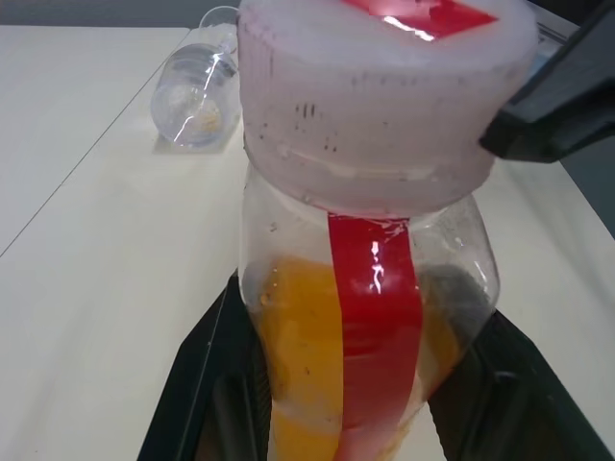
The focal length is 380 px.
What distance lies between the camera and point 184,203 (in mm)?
272

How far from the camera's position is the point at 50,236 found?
248 millimetres

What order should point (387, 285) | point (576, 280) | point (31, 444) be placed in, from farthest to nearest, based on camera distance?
point (576, 280), point (31, 444), point (387, 285)

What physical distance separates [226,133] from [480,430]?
0.978 feet

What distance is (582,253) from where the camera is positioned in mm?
238

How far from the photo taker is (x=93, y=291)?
217 mm

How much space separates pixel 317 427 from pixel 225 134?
28.4 centimetres

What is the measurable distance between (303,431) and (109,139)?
329 mm

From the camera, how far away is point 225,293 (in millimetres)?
71

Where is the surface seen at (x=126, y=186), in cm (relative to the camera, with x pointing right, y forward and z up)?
(-13.7, 28.5, 3.5)

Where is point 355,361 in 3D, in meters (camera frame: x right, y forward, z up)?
(0.007, 0.060, -0.020)

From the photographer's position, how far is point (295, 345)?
0.062 meters

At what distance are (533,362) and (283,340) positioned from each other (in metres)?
0.042

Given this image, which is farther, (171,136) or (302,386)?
(171,136)

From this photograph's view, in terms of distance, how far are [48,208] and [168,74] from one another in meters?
0.133

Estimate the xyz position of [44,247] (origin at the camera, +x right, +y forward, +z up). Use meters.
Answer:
(-0.170, 0.242, -0.009)

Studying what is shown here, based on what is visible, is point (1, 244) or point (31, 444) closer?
point (31, 444)

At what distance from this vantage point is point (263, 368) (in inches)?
2.59

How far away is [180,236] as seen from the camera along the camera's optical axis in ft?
0.811

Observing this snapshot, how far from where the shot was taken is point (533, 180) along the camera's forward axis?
288mm

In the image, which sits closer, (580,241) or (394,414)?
(394,414)

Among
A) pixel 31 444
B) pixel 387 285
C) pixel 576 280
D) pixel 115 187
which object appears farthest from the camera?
pixel 115 187

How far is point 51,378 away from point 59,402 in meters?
0.014
